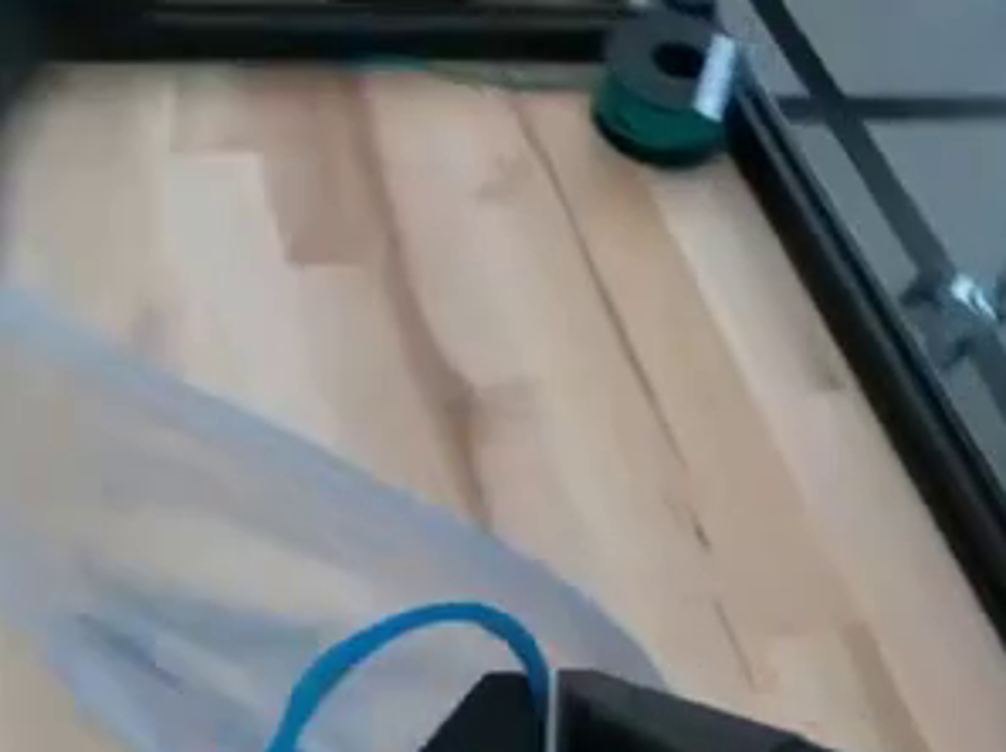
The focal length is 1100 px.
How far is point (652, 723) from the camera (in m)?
0.086
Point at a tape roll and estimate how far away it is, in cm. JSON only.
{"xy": [665, 93], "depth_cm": 48.4}
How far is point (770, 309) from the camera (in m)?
0.471
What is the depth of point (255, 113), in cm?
47.0
